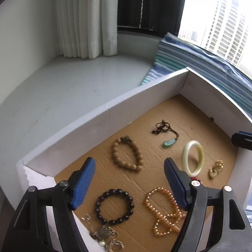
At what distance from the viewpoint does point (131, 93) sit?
0.699 feet

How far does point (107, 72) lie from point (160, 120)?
0.961 feet

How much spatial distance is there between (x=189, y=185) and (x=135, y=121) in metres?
0.23

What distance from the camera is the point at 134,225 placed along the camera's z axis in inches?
6.34

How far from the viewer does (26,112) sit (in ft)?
1.03

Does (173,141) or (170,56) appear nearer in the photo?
(173,141)

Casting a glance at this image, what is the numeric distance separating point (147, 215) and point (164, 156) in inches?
5.14

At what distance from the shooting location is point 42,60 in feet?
1.64

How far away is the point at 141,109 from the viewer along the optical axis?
279mm

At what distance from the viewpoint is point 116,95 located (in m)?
0.36

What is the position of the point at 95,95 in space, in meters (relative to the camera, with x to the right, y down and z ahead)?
(-0.097, -0.096, 0.359)

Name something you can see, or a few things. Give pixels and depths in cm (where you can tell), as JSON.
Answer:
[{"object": "silver necklace", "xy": [104, 234]}, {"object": "pale jade bangle", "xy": [193, 158]}, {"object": "orange bead strand", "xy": [164, 212]}, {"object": "dark bead bracelet", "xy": [114, 206]}, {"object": "gold charm", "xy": [216, 168], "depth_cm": 21.8}, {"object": "dark cord", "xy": [170, 143]}]

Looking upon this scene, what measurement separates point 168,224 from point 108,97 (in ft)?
1.18

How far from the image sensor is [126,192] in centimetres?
19.2

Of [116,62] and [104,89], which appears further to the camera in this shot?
[116,62]

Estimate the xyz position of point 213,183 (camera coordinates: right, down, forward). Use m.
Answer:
(0.203, 0.135, 0.201)

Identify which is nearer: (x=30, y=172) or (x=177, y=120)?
(x=30, y=172)

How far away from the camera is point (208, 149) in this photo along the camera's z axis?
255mm
